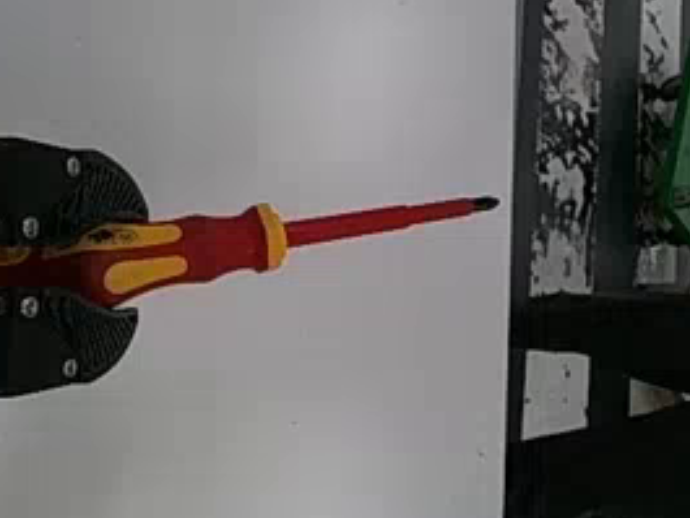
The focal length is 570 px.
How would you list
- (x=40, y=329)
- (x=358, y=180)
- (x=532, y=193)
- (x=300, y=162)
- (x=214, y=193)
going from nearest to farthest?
(x=40, y=329), (x=214, y=193), (x=300, y=162), (x=358, y=180), (x=532, y=193)

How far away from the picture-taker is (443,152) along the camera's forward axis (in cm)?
46.0

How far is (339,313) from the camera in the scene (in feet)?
1.255

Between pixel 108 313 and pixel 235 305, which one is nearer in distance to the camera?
pixel 108 313

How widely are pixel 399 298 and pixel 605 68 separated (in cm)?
220.7

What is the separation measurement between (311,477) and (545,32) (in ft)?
6.527

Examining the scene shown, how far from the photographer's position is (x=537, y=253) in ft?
6.198

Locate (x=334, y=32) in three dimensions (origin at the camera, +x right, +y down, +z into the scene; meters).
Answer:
(-0.008, -0.157, 0.393)

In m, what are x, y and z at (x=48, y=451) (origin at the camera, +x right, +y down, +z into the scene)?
(-0.143, 0.093, 0.263)

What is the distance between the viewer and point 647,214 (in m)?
2.437

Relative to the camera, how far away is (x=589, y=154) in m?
2.139

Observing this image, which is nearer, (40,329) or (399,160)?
(40,329)

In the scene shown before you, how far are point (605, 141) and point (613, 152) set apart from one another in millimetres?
70

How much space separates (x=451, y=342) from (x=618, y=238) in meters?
2.061

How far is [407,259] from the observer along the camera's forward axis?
427 millimetres

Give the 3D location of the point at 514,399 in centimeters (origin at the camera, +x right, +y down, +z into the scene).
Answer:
(52.1, 43.6, 177.0)

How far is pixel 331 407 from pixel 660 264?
2526mm

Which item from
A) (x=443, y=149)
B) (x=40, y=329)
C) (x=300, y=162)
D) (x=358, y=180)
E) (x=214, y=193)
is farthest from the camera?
(x=443, y=149)

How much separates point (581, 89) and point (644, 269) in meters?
0.811

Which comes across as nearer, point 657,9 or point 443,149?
point 443,149

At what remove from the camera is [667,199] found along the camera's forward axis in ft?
6.913

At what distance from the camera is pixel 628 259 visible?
2319 mm

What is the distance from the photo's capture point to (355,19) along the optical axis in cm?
40.7
